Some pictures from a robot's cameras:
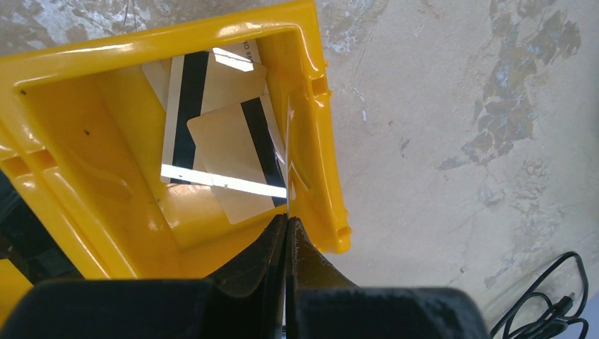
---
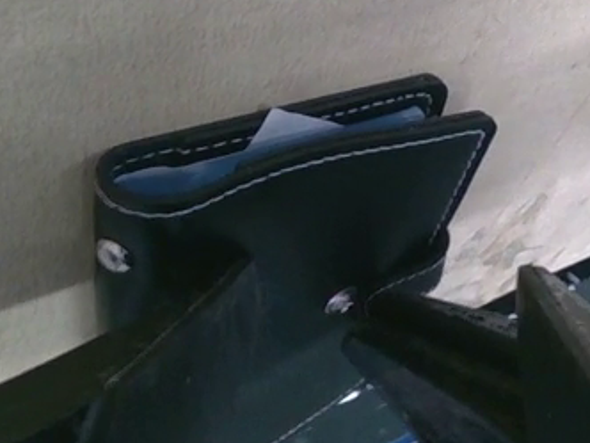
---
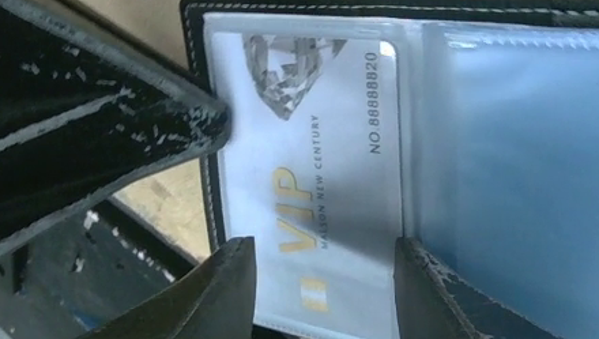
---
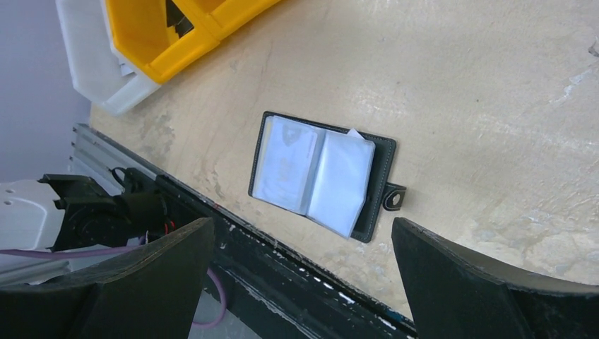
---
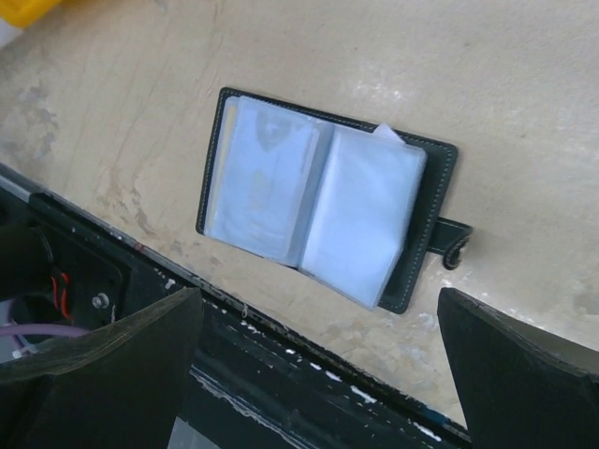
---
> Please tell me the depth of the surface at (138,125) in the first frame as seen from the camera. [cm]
18.3
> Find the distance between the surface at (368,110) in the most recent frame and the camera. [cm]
23.7
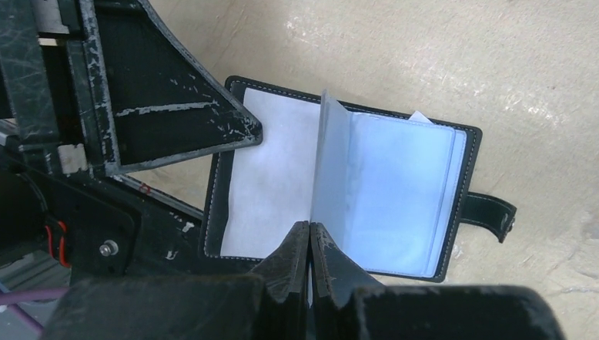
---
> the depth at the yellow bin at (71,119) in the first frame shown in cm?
12.7
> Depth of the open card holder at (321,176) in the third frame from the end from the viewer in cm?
31.7
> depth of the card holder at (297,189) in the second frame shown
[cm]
14.1
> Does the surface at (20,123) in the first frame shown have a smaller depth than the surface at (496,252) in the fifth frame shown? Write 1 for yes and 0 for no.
1
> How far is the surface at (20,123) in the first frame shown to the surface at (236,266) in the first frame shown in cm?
9.2
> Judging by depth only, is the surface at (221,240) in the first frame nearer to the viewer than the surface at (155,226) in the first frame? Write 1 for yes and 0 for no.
0
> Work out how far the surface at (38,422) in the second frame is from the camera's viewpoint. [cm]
7.8
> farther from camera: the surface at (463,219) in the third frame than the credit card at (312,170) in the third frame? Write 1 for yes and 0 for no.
0
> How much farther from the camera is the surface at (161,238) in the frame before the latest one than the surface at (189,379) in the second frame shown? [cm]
21.1
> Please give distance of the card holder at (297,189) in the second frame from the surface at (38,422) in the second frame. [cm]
7.2
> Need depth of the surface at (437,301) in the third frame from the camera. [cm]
9.6
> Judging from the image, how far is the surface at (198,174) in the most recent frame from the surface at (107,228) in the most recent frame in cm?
9.1
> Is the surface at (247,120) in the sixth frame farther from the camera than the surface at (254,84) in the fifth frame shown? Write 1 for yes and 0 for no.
0
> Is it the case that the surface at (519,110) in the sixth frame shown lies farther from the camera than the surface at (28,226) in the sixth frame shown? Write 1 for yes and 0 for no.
0
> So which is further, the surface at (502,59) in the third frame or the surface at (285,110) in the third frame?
surface at (285,110) in the third frame
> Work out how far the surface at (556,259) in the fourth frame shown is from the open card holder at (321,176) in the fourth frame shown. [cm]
20.4
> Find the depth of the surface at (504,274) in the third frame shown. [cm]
12.7
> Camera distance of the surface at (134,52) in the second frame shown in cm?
11.5
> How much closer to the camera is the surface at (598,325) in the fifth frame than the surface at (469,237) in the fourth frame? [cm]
5.7
